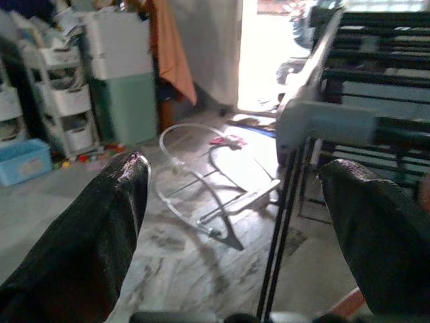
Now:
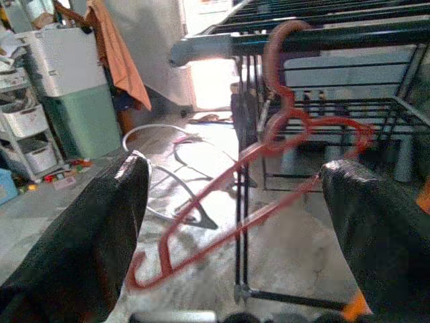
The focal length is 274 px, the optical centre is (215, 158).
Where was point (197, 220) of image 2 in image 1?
[223, 235]
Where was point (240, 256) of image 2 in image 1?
[266, 293]
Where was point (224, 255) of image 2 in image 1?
[246, 281]
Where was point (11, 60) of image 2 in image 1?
[67, 39]
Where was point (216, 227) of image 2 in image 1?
[241, 247]
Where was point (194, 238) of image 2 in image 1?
[216, 255]
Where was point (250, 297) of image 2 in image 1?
out of view
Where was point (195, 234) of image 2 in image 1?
[217, 250]
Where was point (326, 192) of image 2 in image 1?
on the gripper
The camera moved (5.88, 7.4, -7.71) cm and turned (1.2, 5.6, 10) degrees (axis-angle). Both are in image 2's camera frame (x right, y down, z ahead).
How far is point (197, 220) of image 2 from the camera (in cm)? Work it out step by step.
Match in image 1: (223, 235)
Lens distortion: small
Corrected for the turn = (223, 235) rotated by (-1.2, -5.6, -10) degrees = (210, 241)
Shift in y = 241 - 220 = 21 px
Pixels from centre = 241 - 158 = 83 px
Depth = (focal length × move down - pixels from centre × move ahead) / shift = (274 × 7.4 - 83 × (-7.71)) / 21 = (2027.6 - (-639.93)) / 21 = 2667.53 / 21 = 127.0 cm
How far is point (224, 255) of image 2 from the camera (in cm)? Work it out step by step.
Match in image 1: (246, 281)
Lens distortion: small
Corrected for the turn = (246, 281) rotated by (-1.2, -5.6, -10) degrees = (241, 282)
Shift in y = 282 - 255 = 27 px
Pixels from centre = 282 - 158 = 124 px
Depth = (focal length × move down - pixels from centre × move ahead) / shift = (274 × 7.4 - 124 × (-7.71)) / 27 = (2027.6 - (-956.04)) / 27 = 2983.64 / 27 = 110.5 cm
